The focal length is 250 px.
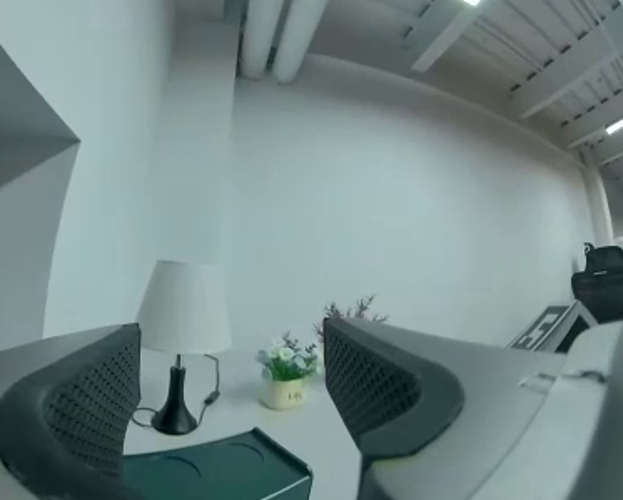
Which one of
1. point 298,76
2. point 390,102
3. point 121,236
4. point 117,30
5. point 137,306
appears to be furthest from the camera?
point 390,102

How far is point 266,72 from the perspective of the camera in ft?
4.451

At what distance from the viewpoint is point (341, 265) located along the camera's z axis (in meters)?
1.451

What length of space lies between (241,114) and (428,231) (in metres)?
1.410

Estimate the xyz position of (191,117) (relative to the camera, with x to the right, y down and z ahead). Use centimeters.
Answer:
(-55.6, -63.3, 99.9)

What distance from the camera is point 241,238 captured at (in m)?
1.244

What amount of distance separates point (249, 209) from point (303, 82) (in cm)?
96.0

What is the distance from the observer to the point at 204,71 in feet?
3.379

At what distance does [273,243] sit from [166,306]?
910 mm

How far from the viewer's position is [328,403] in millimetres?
694

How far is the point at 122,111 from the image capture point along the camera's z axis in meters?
0.534

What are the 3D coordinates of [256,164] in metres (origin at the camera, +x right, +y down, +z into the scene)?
(-0.285, -0.461, 1.296)

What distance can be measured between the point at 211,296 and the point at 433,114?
220.1 centimetres

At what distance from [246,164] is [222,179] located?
0.265 metres

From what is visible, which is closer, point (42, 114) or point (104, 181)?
point (42, 114)

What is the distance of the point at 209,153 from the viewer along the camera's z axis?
103.4 centimetres

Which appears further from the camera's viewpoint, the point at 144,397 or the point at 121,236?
the point at 121,236

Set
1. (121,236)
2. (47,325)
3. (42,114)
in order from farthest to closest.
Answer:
(121,236) → (47,325) → (42,114)

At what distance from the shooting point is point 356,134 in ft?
5.143

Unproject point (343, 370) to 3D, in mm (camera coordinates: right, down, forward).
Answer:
(13, 45, 98)

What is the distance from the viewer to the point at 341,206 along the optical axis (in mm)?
1478

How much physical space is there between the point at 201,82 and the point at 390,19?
5.104 ft

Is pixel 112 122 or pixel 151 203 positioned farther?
pixel 151 203
